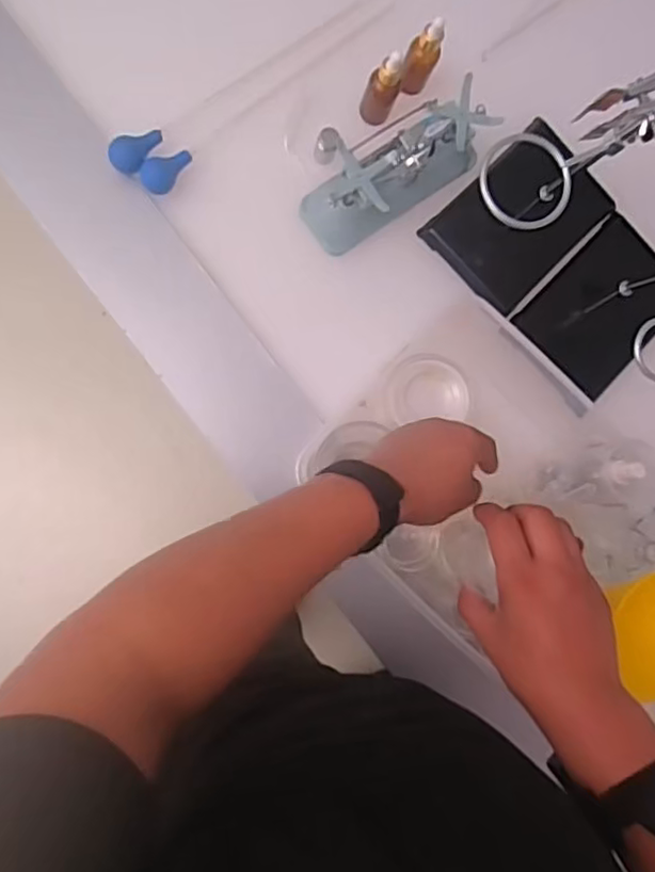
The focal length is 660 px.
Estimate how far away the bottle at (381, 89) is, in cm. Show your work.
Edge pixels: (396, 51), (369, 125)
Real size: about 7.8 cm
Size in the image = sqrt((396 - 369)^2 + (125 - 51)^2) = 79 px
Depth = focal length * real size / size in the image = 660 * 7.8 / 79 = 65.2 cm
